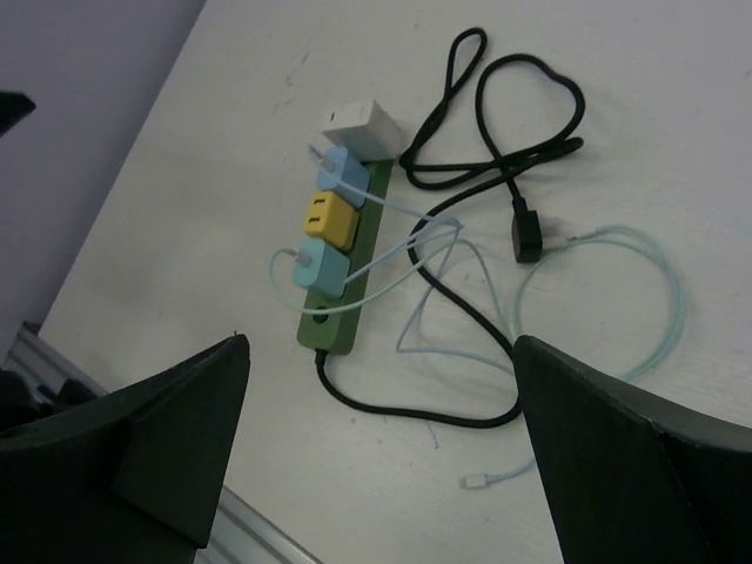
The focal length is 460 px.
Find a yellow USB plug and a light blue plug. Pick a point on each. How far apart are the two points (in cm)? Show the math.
Yellow USB plug: at (330, 217), depth ≈ 39.4 cm
Light blue plug: at (337, 163), depth ≈ 40.9 cm
Gap in the image plane ≈ 5.0 cm
Depth gap = 40.9 − 39.4 = 1.5 cm
Total distance = √(gap in the image plane² + depth gap²) = √(5.0² + 1.5²) = 5.2 cm
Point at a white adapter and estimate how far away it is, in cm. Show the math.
Pixel: (358, 126)
Edge pixels: (338, 107), (390, 158)
Span in the image = √((390 − 338)² + (158 − 107)²) = 73 px
Real span ≈ 6.5 cm
Depth = focal length × real span ÷ span in the image = 460 × 6.5 ÷ 73 = 41.0 cm
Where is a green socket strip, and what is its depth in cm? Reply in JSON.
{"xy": [330, 334], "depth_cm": 41.1}
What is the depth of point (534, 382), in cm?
13.1
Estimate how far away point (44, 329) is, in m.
0.709
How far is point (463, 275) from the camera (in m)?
0.399
